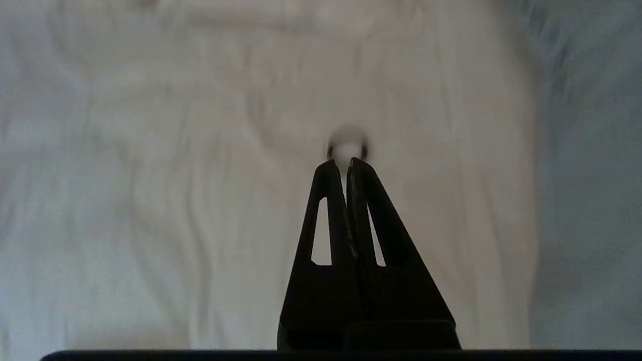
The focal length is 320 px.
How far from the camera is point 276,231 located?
0.390m

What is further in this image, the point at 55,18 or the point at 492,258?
the point at 55,18

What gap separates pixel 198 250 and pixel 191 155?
5.87 inches

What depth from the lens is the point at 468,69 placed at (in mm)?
429

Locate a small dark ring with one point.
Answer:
[347, 146]

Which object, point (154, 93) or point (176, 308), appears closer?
point (176, 308)

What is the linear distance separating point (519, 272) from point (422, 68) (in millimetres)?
349

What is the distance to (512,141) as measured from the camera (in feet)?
1.092

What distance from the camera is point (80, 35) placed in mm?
653

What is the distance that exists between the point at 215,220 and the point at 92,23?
57.8cm

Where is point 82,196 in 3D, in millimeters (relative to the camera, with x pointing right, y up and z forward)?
(-328, -18, 443)

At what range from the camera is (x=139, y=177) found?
0.454 meters

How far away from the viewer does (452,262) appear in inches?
13.54

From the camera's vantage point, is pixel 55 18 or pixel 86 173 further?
pixel 55 18

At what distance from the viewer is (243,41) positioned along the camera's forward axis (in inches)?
23.47

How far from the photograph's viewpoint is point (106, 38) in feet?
2.099

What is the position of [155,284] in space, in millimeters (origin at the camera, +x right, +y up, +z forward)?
(-190, -116, 370)

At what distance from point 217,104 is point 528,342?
49.3 cm
